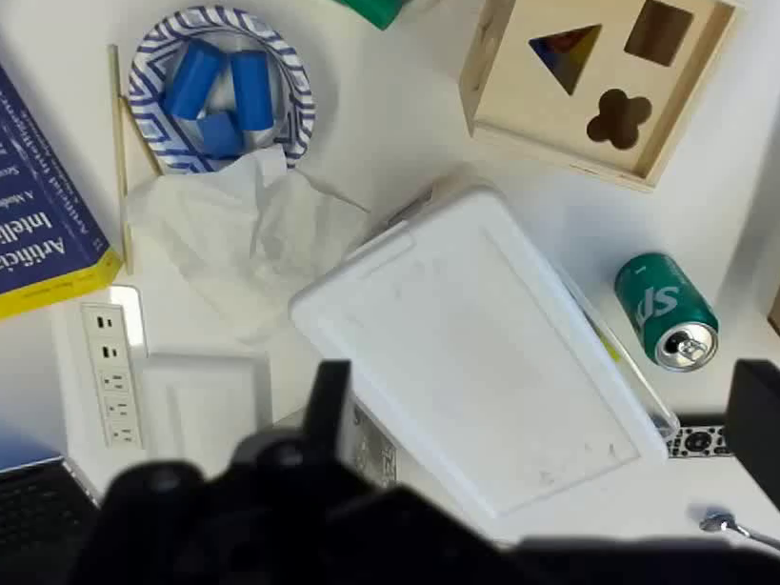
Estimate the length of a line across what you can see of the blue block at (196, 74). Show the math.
Physical size ≈ 6.7 cm
Endpoints: (175, 118), (211, 46)
Size in the image = √((211 − 175)² + (118 − 46)²) = 80 px
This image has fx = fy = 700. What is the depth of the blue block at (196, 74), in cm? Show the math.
Depth = focal length × physical size ÷ size in the image = 700 × 6.7 ÷ 80 = 58.6 cm
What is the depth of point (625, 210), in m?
0.660
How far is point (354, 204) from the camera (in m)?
0.656
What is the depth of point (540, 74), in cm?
46.5
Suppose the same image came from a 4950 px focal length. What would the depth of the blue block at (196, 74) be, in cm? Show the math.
Depth = focal length × physical size ÷ size in the image = 4950 × 6.7 ÷ 80 = 414.6 cm
